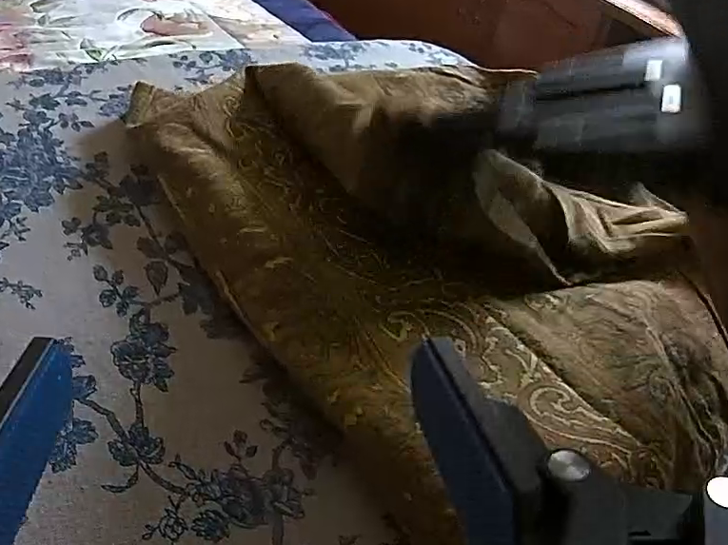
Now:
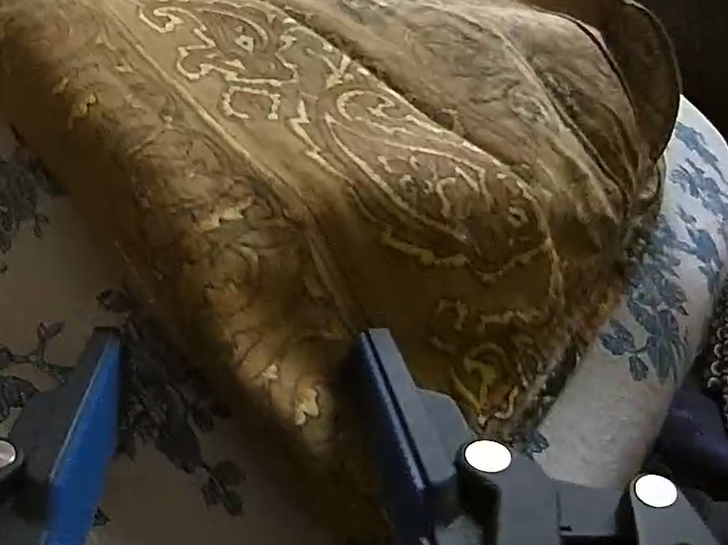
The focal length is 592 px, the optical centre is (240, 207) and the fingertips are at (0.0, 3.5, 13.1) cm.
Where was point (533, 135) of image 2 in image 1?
[664, 415]
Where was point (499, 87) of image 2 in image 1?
[643, 374]
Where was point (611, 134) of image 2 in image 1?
[710, 399]
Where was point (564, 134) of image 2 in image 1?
[682, 407]
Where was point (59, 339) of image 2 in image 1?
out of view
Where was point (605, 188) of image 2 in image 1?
[701, 449]
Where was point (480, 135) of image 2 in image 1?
[628, 420]
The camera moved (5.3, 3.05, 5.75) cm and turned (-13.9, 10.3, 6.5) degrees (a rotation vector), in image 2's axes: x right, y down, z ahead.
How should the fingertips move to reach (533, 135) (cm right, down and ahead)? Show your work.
Same point in image 1: (664, 415)
Lens distortion: too large to triangulate
Estimated depth ≈ 14.0 cm
Right of the camera ≈ 7.6 cm
Down from the camera ≈ -1.9 cm
From the fingertips = (right, down, depth) - fingertips = (7.6, -1.9, 14.0) - (0.0, 3.5, 13.1) = (7.6, -5.4, 0.9) cm
Between the fingers? no
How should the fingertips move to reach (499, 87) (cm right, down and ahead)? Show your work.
Same point in image 1: (643, 374)
Lens distortion: too large to triangulate
Estimated depth ≈ 14.9 cm
Right of the camera ≈ 7.1 cm
Down from the camera ≈ -3.3 cm
From the fingertips = (right, down, depth) - fingertips = (7.1, -3.3, 14.9) - (0.0, 3.5, 13.1) = (7.1, -6.8, 1.8) cm
Between the fingers? no
